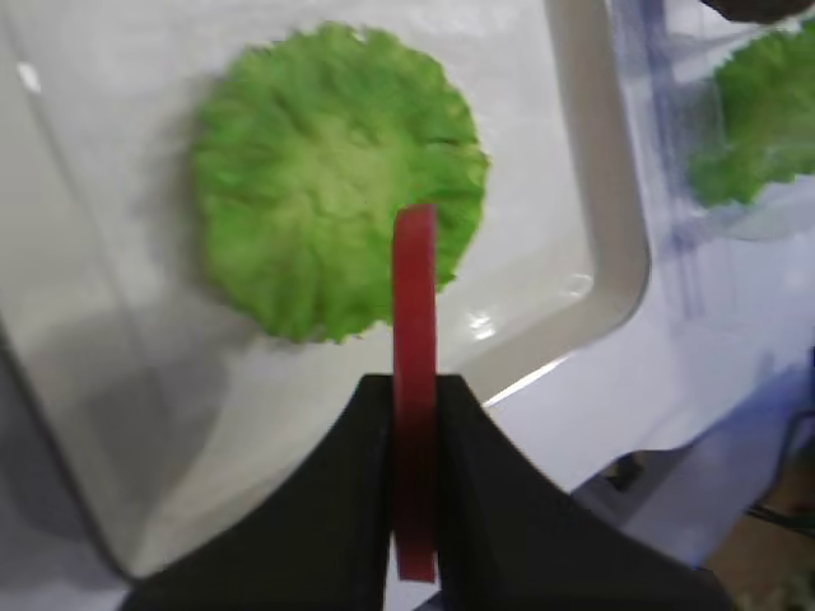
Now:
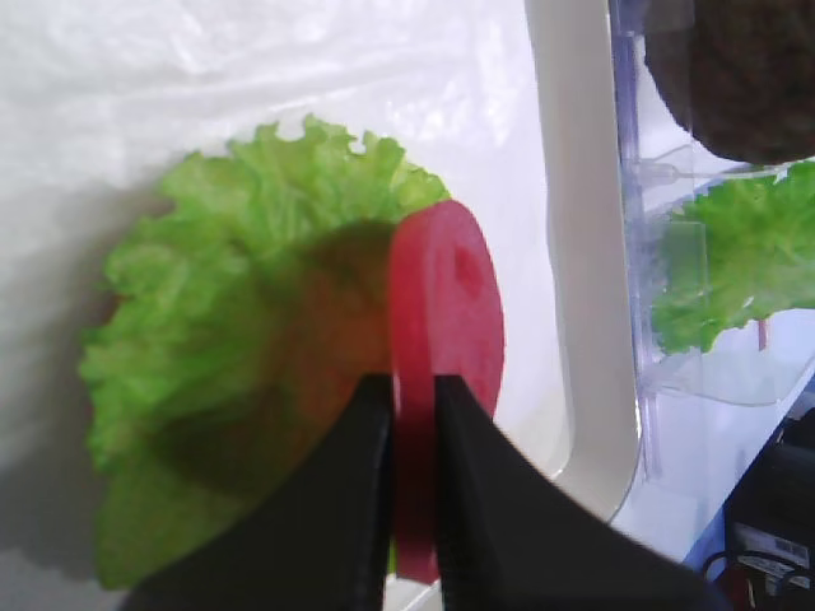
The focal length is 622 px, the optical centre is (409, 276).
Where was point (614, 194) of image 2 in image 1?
[612, 59]
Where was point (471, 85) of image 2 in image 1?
out of view
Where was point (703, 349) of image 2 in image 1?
[743, 201]
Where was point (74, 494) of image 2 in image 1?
[211, 252]
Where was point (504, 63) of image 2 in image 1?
out of view
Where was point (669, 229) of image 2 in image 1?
[702, 94]
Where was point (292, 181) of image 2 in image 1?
[313, 60]
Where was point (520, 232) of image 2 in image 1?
[528, 98]
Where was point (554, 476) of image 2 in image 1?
[578, 300]
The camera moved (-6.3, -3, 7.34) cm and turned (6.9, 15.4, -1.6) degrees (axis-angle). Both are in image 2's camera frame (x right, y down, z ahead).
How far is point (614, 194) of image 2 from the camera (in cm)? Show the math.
Match in image 1: (612, 59)
Lens distortion: small
With the camera's turn undone = (612, 59) rotated by (-6.9, -15.4, 1.6) degrees = (439, 152)
Disparity in x = 439 − 614 = -175 px
Pixels from centre = 439 − 409 = 30 px
Depth = (focal length × move right − pixels from centre × move ahead) / disparity = (622 × (-6.3) − 30 × 7.34) / (-175) = (-3918.6 − 220.2) / (-175) = -4138.8 / (-175) = 23.7 cm
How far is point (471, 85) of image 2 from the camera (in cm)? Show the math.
Match in image 1: out of view, so can't triangulate
Depth by eye ≈ 19.8 cm
